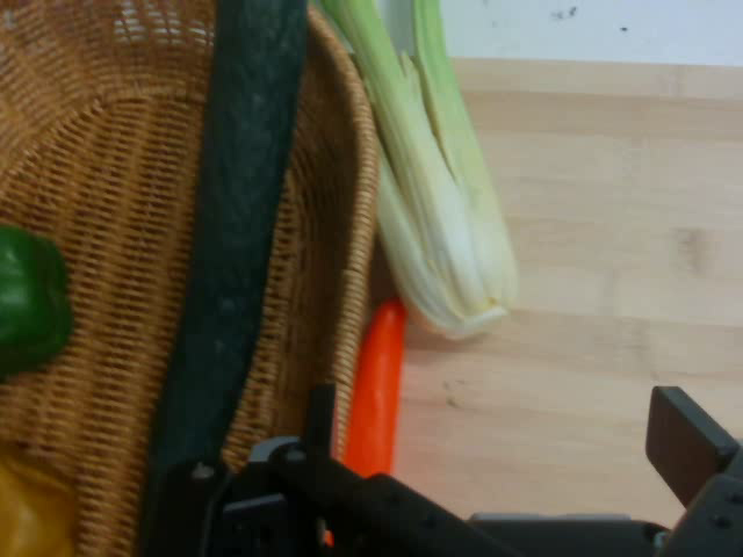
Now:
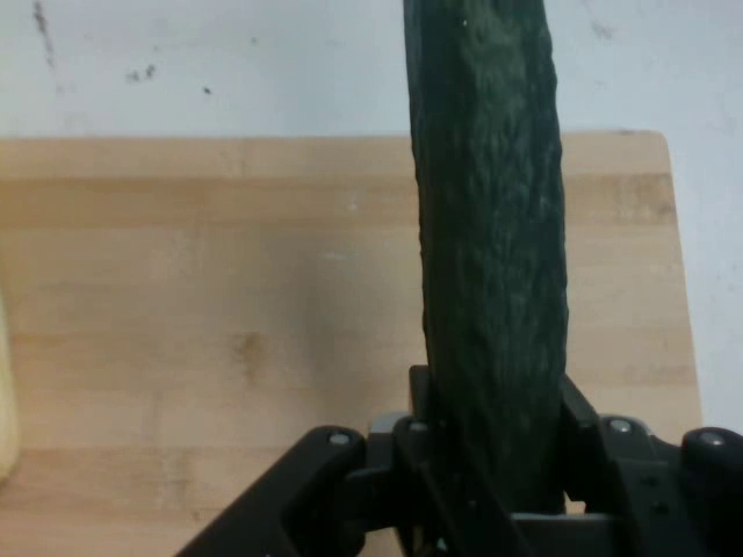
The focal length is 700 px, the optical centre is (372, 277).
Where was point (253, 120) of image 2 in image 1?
[668, 54]
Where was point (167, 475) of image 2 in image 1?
[626, 340]
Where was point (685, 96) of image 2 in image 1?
out of view
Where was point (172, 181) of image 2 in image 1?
[614, 98]
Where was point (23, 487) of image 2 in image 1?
[502, 339]
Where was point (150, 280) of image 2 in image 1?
[599, 179]
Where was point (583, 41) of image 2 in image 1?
out of view
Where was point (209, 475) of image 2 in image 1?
[664, 344]
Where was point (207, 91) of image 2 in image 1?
[624, 28]
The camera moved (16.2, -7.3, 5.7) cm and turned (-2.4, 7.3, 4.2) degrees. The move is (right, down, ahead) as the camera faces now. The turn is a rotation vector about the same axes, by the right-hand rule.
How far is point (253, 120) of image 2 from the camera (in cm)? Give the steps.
Match in image 1: (668, 54)
Lens distortion: small
With the camera's turn undone = (668, 54) rotated by (2.4, -7.3, -4.2) degrees = (554, 14)
Disparity in x = 554 − 253 = 301 px
Pixels from centre = 554 − 372 = 182 px
Depth = (focal length × move right − pixels from centre × move ahead) ÷ disparity = (700 × 16.2 − 182 × 5.7) ÷ 301 = (11340 − 1037.4) ÷ 301 = 10302.6 ÷ 301 = 34.2 cm
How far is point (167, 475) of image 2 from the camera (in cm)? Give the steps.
Match in image 1: (626, 340)
Lens distortion: small
With the camera's turn undone = (626, 340) rotated by (2.4, -7.3, -4.2) degrees = (531, 294)
Disparity in x = 531 − 167 = 364 px
Pixels from centre = 531 − 372 = 159 px
Depth = (focal length × move right − pixels from centre × move ahead) ÷ disparity = (700 × 16.2 − 159 × 5.7) ÷ 364 = (11340 − 906.3) ÷ 364 = 10433.7 ÷ 364 = 28.7 cm
